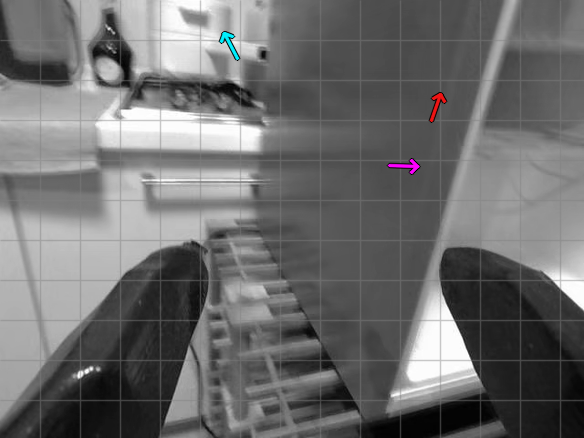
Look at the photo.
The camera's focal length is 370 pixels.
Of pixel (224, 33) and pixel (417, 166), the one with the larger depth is pixel (224, 33).
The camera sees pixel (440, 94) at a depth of 0.224 m.
